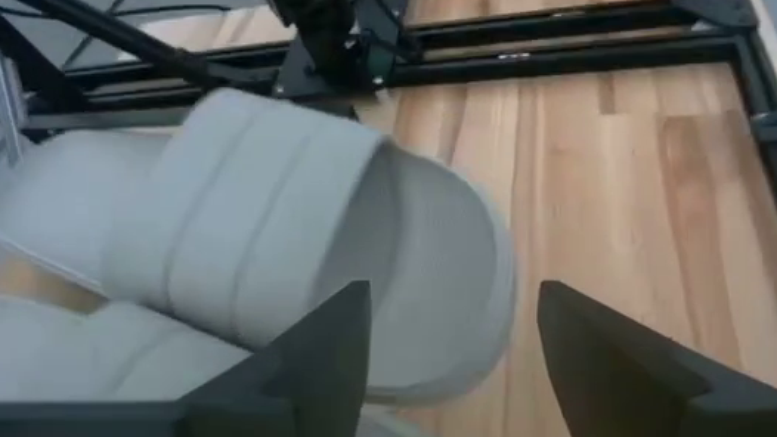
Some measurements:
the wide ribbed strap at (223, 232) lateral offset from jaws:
left 7 cm
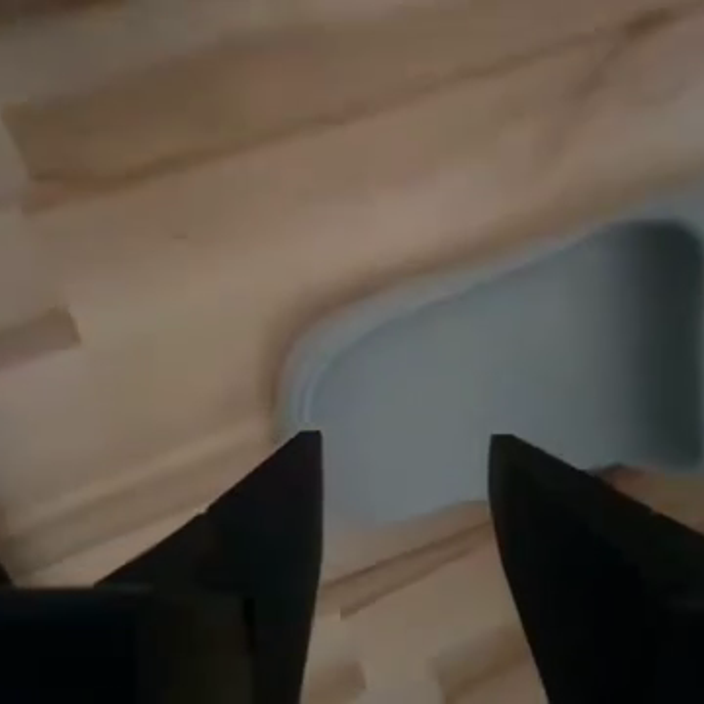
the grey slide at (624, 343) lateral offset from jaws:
right 9 cm
